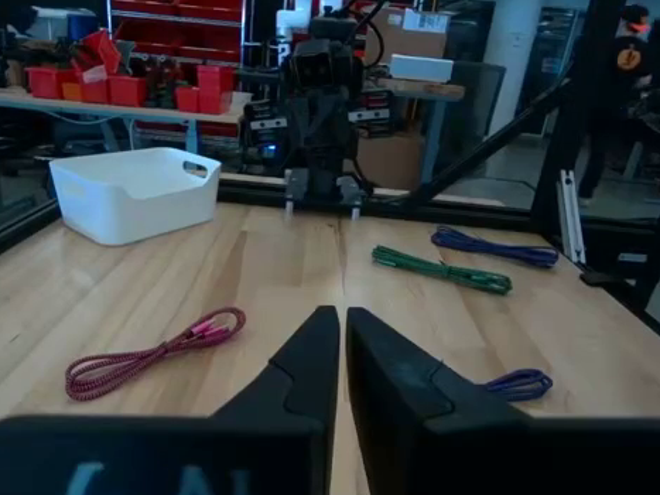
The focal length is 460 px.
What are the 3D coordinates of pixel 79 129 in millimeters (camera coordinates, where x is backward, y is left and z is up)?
(-3426, 1931, 910)

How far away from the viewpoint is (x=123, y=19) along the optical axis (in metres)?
3.90

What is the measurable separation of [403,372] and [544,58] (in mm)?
5555

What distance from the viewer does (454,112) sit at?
9.018ft

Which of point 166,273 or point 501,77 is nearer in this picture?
point 166,273

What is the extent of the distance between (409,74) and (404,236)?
1755mm

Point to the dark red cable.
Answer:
(153, 354)

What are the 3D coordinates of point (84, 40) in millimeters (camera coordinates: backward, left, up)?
(-2266, 1255, 1056)

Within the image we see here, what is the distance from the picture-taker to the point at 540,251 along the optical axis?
2.201 feet

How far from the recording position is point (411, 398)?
6.5cm

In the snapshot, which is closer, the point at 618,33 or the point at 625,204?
the point at 618,33

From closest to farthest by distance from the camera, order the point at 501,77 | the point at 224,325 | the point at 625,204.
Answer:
the point at 224,325 < the point at 501,77 < the point at 625,204

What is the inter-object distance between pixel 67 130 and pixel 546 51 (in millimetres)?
4580

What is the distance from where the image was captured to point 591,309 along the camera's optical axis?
54.7 cm

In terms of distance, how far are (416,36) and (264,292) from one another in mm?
2405

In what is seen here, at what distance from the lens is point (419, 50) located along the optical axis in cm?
252.0

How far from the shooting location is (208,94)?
2190mm

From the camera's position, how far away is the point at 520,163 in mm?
4025
